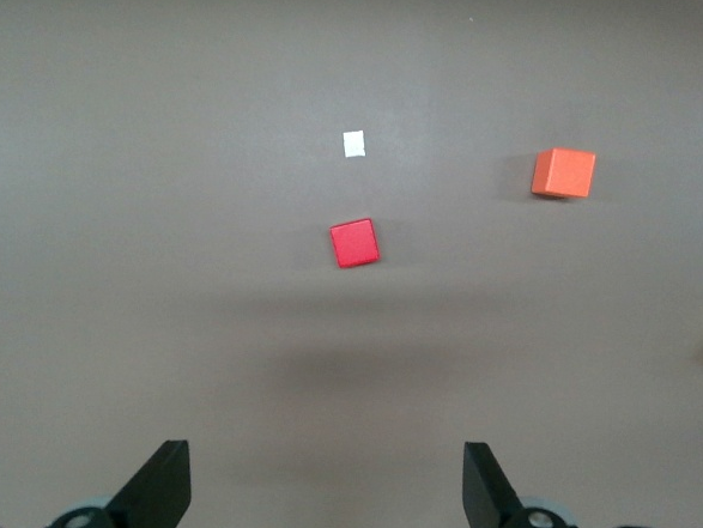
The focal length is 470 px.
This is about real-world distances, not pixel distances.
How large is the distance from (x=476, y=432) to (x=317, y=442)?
0.21m

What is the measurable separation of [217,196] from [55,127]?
0.691ft

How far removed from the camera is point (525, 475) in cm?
61.6

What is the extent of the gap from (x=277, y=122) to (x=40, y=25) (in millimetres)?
296

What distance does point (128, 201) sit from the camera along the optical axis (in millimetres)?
577

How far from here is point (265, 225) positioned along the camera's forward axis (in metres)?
0.58

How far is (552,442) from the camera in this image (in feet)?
2.00

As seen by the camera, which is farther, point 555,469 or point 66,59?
point 555,469

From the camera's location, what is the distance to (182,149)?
567 millimetres

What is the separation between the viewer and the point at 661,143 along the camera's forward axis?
0.55 metres

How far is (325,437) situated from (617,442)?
15.44 inches

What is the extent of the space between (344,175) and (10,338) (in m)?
0.48

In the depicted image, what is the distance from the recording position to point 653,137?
55.2 cm

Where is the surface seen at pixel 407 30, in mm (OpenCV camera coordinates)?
(65, -271, 542)

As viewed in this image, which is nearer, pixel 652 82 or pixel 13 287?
pixel 652 82

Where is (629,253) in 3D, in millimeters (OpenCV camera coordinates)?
(347, -13, 572)

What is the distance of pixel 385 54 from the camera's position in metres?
0.55

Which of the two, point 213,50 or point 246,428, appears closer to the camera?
point 213,50

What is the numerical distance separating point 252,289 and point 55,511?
42.9 cm

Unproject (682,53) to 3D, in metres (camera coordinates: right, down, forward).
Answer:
(0.385, -0.245, 0.538)

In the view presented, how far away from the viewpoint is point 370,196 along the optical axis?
570mm
